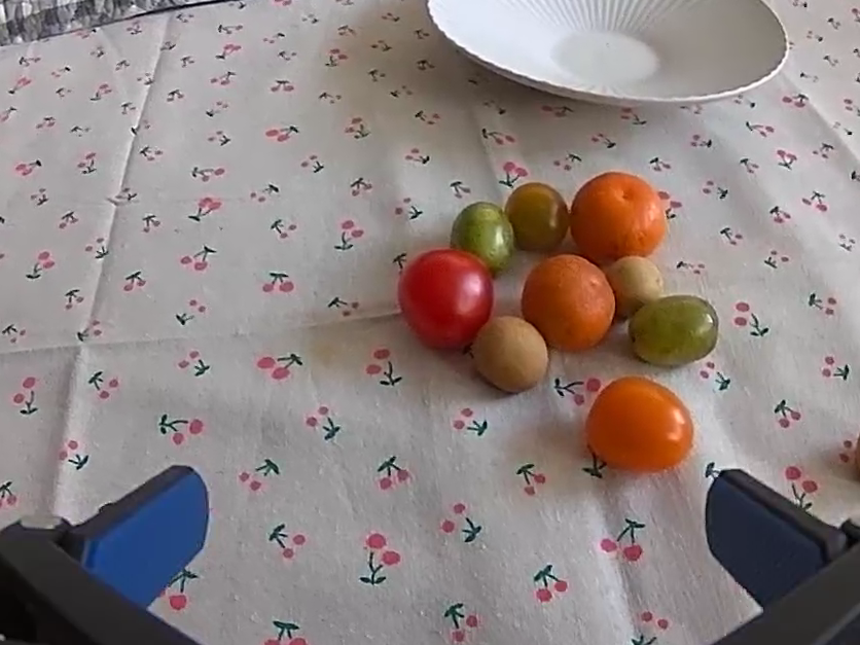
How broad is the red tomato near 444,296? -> 0.036 m.
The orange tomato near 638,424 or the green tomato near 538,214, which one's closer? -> The orange tomato.
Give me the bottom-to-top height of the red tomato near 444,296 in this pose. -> 0.028 m.
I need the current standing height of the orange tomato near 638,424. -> 0.024 m.
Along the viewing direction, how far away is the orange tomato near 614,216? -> 0.311 m.
